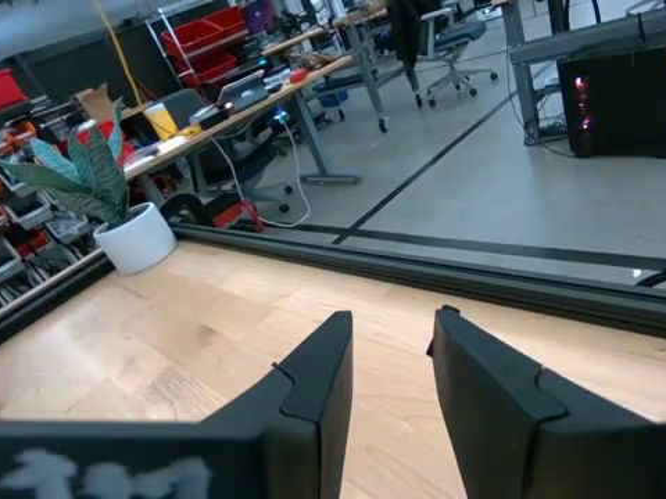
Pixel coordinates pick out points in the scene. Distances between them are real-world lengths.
What's the as-the-crow-flies distance from the spot at (425, 207) to the spot at (376, 345)?
Answer: About 2141 mm apart.
What's the as-the-crow-flies distance from the spot at (235, 349) to the spot at (240, 386)?
Answer: About 52 mm apart.
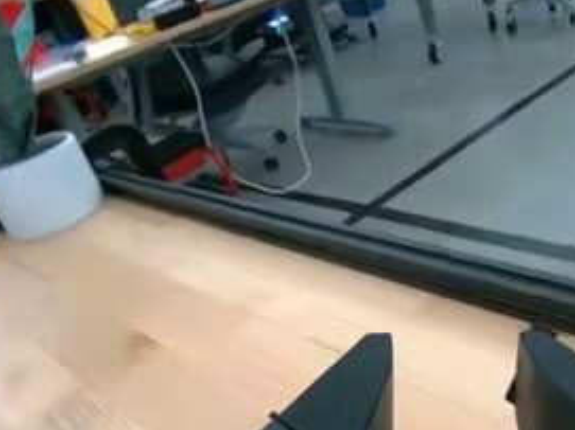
What's the as-the-crow-flies distance from the spot at (170, 333) to the spot at (130, 185)?
Answer: About 282 mm apart.
What's the as-the-crow-flies distance from the spot at (155, 1) to the spot at (525, 234)?
Answer: About 1891 mm apart.
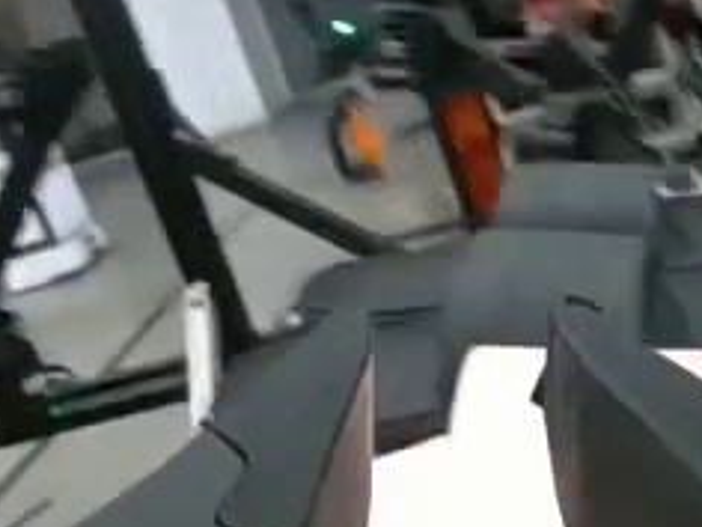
What's the as-the-crow-flies distance from the spot at (397, 75) to the spot at (87, 337)?
Answer: About 3837 mm apart.
What's the as-the-crow-flies distance from the spot at (655, 93) to the spot at (203, 477)?
Answer: About 2384 mm apart.
